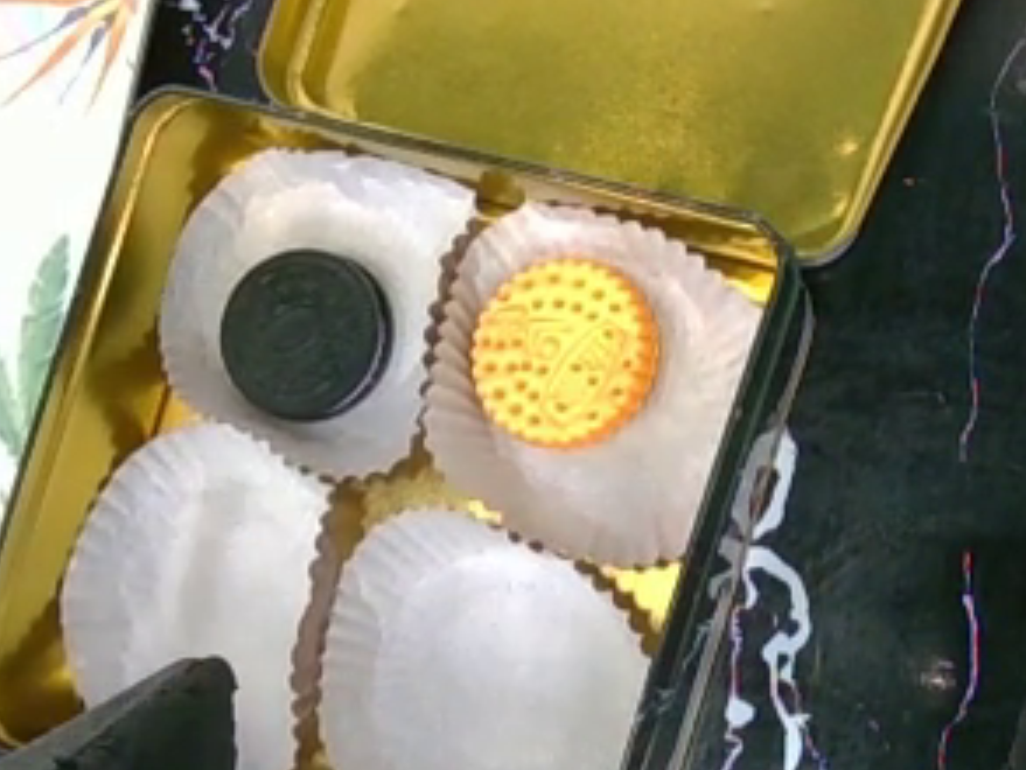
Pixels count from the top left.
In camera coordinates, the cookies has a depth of thirty-four centimetres.
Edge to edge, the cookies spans five centimetres.
